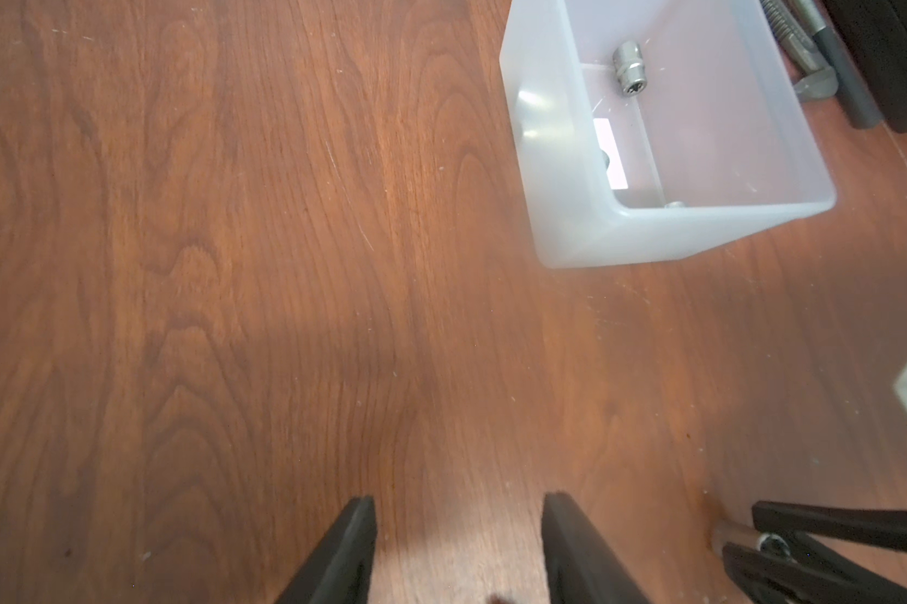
in gripper-cam coordinates, is the storage box at (581, 222) an up move or a down move? up
